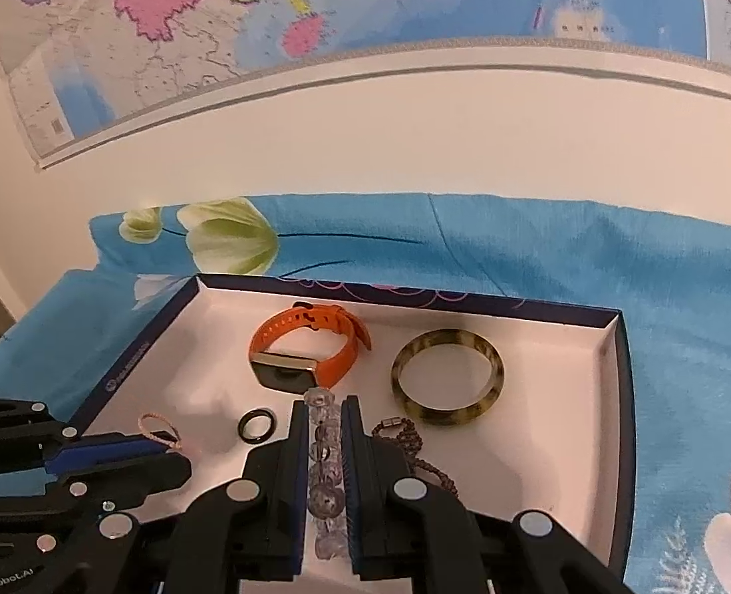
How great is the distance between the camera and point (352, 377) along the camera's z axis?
0.756ft

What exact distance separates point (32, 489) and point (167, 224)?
29.9 cm

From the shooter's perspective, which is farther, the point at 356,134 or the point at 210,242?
the point at 210,242

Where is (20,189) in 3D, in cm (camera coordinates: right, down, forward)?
(-62.2, -20.9, 53.0)

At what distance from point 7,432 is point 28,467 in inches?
0.75

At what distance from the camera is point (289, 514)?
7.1cm

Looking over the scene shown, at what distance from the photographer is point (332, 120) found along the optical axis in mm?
287

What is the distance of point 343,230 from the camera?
1.048 feet

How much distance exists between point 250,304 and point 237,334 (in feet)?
0.088

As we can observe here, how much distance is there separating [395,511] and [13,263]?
1.195 meters

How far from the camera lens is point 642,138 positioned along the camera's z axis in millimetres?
208

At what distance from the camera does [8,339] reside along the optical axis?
34.4 centimetres

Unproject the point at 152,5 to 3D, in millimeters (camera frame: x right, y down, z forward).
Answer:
(-175, -259, 252)

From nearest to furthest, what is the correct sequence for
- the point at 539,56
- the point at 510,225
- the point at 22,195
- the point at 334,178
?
the point at 539,56, the point at 510,225, the point at 334,178, the point at 22,195

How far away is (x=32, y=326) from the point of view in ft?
1.163

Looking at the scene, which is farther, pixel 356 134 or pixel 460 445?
pixel 356 134

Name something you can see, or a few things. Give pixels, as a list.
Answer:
- clear bead bracelet (324,471)

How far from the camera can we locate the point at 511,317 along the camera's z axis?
22.1 centimetres
